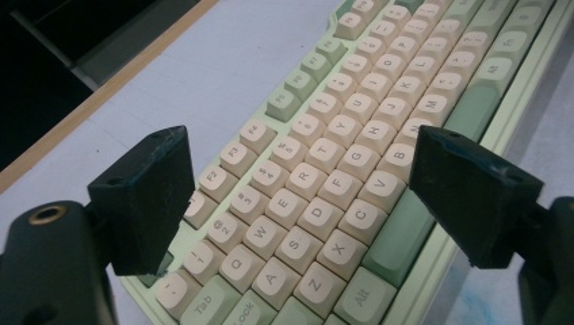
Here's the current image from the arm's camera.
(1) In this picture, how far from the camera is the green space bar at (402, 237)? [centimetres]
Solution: roughly 12.8 cm
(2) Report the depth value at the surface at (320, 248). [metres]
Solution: roughly 0.140 m
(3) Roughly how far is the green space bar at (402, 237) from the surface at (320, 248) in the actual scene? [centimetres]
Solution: roughly 3.8 cm
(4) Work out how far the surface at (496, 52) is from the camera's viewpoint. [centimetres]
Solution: roughly 16.8 cm
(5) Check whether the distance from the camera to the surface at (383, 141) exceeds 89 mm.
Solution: yes
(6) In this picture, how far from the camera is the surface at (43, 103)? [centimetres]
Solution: roughly 136.1 cm
